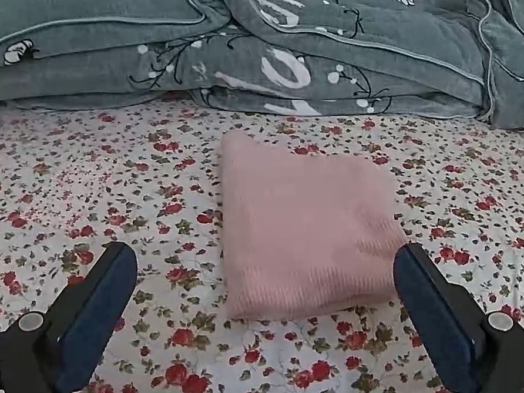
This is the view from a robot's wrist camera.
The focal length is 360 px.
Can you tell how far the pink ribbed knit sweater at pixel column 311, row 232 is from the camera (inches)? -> Close to 14.0 inches.
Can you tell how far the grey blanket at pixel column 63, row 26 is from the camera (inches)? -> Close to 21.6 inches.
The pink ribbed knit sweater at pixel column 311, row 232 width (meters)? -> That'd be about 0.188 meters.
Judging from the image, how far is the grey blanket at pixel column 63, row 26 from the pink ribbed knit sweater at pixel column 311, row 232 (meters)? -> Approximately 0.544 meters.
